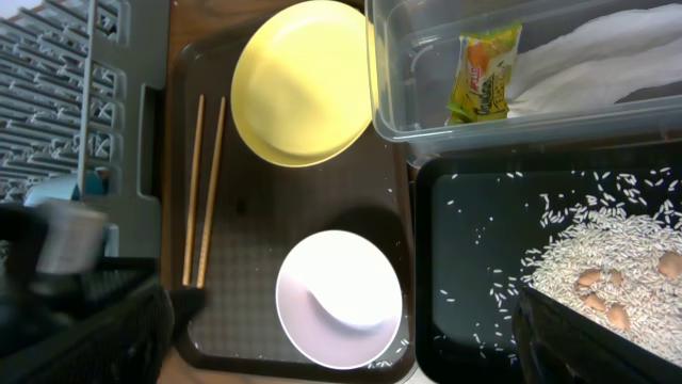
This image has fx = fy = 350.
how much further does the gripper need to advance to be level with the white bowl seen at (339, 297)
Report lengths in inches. Looks like 7.9 inches.
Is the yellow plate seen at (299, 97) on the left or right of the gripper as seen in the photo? Left!
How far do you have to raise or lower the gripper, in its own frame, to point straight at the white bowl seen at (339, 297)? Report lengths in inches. The up/down offset of the white bowl seen at (339, 297) from the tool axis, in the gripper's own frame, is 6.8 inches down.
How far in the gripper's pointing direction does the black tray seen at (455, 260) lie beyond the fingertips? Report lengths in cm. It's 19.0 centimeters.
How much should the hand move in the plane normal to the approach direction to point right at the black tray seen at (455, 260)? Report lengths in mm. Aligning the claw with the black tray seen at (455, 260) in the gripper's frame takes 107 millimeters right and 119 millimeters down.
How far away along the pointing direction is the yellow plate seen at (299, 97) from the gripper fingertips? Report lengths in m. The yellow plate seen at (299, 97) is 0.327 meters ahead.
